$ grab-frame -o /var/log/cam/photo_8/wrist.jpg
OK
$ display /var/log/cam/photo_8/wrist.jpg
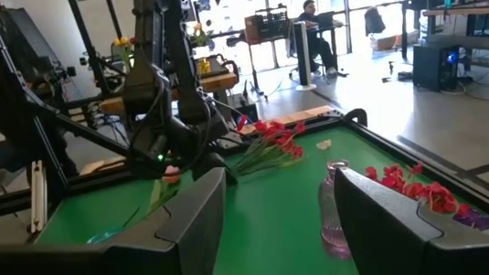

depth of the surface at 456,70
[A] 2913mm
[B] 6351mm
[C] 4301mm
A

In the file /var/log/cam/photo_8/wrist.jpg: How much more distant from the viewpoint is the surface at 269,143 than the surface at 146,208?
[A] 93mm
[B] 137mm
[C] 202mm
A

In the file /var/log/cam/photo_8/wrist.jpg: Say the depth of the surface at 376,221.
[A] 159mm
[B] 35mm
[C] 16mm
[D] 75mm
D

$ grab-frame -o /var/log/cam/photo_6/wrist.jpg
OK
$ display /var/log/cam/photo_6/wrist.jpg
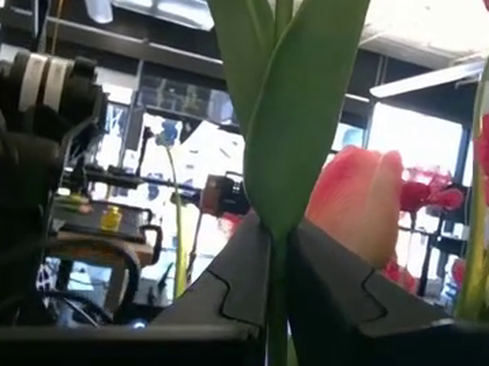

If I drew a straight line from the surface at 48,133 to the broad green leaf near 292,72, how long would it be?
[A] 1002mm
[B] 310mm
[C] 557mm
B

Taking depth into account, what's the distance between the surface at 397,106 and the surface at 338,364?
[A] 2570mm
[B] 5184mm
B

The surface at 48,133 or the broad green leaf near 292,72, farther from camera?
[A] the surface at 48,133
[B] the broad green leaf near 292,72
A

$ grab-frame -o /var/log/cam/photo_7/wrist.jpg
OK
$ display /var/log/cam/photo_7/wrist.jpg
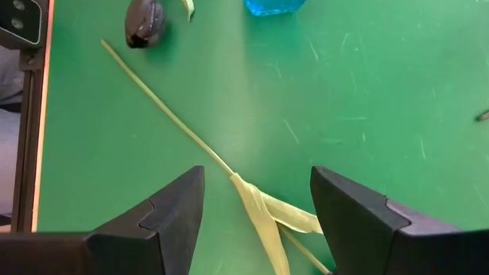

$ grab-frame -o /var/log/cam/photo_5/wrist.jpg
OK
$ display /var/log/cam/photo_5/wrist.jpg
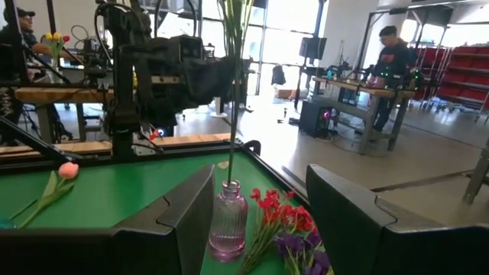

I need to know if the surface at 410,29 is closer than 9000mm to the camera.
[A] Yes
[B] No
A

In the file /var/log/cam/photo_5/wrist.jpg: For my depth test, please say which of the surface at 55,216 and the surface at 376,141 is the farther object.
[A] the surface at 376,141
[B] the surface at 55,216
A

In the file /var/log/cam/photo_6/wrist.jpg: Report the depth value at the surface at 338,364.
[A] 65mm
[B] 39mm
A

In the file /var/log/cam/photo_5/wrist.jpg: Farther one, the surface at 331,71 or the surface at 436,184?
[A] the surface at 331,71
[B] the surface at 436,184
A

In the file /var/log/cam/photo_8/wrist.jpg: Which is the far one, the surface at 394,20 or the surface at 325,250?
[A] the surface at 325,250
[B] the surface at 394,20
B

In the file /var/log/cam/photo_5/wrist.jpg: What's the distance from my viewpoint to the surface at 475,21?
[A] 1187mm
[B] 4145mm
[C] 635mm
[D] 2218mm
B

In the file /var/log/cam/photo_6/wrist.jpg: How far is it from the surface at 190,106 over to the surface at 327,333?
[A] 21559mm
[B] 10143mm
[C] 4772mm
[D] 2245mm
C

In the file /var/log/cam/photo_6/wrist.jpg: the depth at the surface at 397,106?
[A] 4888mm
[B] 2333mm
A

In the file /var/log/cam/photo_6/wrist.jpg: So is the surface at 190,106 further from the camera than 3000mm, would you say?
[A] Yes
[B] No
A

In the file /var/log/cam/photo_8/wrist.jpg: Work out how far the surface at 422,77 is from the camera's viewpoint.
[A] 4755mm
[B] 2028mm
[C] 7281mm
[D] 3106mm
D

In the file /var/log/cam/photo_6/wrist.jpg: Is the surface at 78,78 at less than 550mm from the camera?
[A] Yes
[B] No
A

